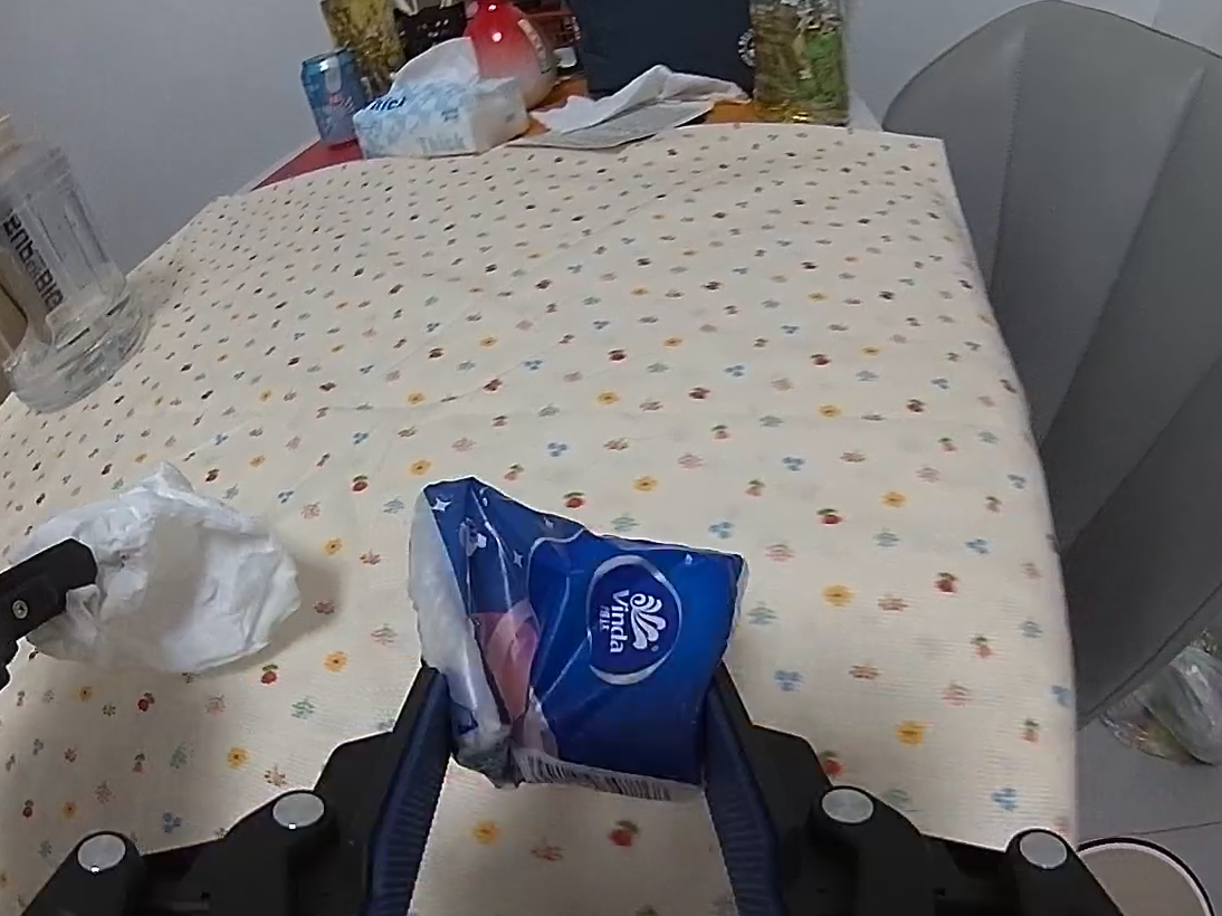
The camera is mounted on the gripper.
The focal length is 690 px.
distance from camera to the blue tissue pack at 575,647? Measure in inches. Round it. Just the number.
5
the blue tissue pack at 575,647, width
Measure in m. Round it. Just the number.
0.05
